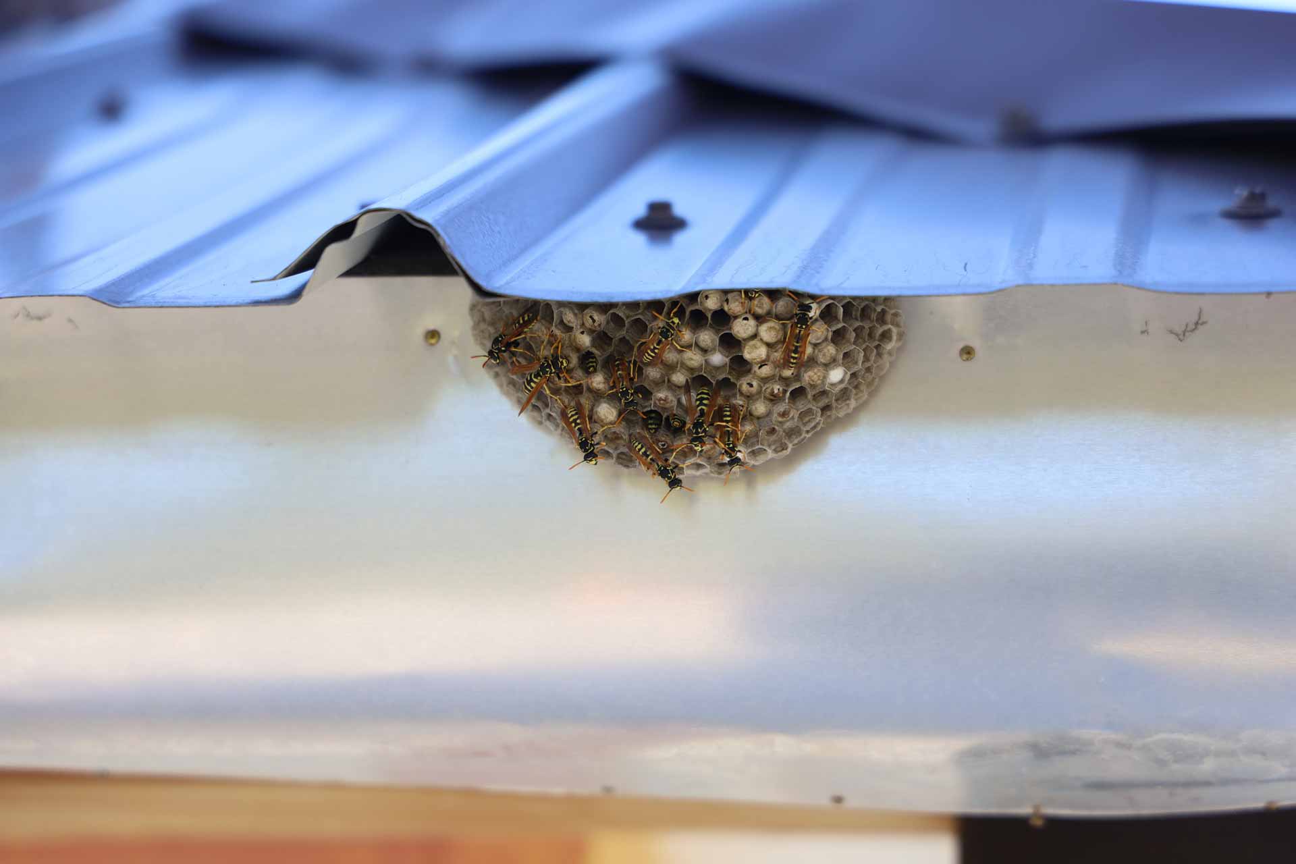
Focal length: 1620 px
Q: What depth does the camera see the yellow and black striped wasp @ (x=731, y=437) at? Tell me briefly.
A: The range from the camera to the yellow and black striped wasp @ (x=731, y=437) is 0.363m.
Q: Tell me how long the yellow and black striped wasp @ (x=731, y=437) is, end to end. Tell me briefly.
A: The physical length of the yellow and black striped wasp @ (x=731, y=437) comes to roughly 0.018m.
